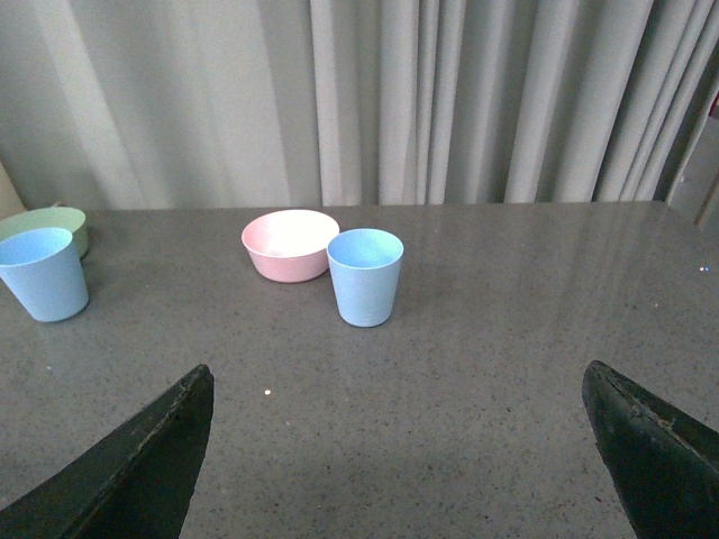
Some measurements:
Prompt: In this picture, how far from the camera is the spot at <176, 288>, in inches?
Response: 21in

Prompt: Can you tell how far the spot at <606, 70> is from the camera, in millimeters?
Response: 597mm

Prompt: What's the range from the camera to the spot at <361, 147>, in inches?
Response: 27in

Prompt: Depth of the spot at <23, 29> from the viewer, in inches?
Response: 23in

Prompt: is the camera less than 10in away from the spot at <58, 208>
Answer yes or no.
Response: no

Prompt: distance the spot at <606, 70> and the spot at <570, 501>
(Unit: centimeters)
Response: 55cm

